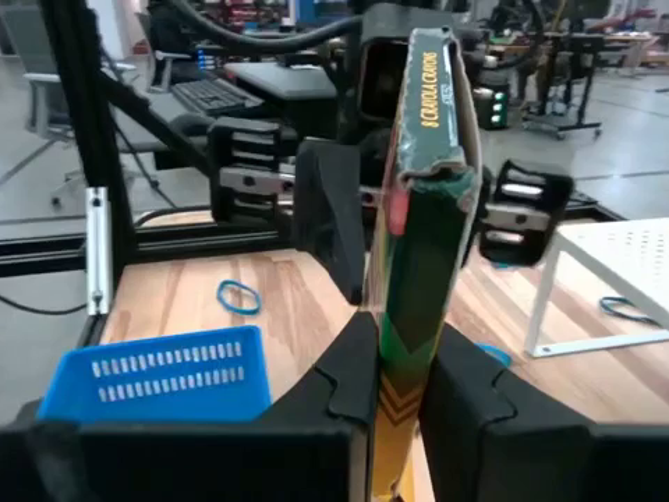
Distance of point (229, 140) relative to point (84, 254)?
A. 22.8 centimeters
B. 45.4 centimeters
B. 45.4 centimeters
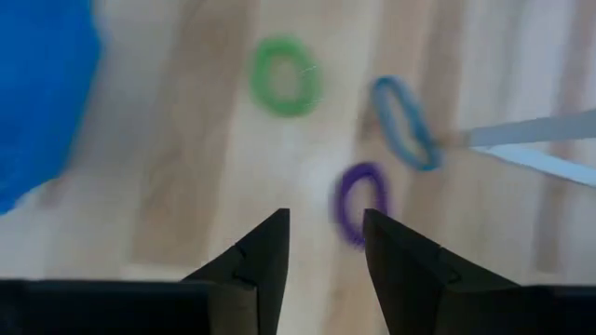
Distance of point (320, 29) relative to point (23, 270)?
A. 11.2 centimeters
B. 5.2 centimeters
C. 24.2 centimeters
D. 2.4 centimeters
C. 24.2 centimeters
